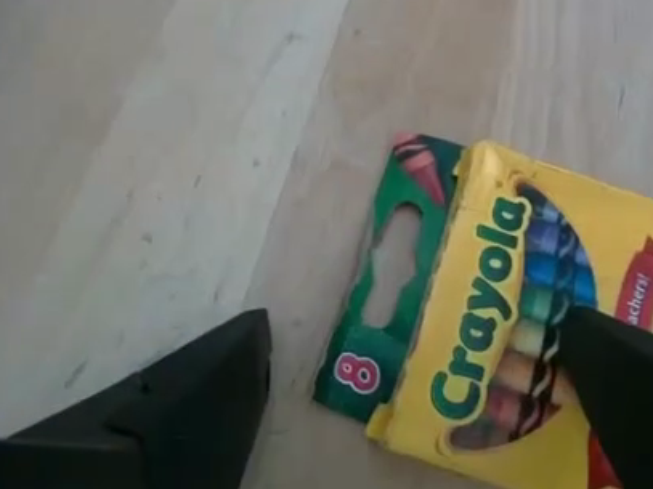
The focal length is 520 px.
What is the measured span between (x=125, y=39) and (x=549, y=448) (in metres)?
0.123

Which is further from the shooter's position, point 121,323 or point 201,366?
point 121,323

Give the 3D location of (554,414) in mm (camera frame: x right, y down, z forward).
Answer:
(43, 32, 95)

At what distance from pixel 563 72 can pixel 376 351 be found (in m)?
0.078

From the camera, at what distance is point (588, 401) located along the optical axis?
3.66 inches

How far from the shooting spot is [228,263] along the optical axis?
0.106m

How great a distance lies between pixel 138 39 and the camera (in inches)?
4.71

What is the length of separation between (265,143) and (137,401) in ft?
0.202

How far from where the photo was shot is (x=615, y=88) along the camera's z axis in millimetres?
115

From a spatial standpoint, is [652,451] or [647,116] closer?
[652,451]

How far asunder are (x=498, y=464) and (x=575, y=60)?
92 millimetres

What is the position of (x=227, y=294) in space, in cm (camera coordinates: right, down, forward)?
(-1.9, 1.0, 10.4)

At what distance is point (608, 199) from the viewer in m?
0.105

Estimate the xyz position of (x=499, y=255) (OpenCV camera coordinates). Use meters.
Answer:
(0.035, 0.002, 0.102)

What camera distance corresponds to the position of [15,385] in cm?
10.1

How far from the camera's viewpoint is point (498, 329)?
0.099 metres

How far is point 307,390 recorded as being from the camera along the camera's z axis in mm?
100

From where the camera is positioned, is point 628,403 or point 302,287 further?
point 302,287

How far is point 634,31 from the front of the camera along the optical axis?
0.392 feet

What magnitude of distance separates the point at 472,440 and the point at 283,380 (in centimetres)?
3.7

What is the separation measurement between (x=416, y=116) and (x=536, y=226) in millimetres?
36
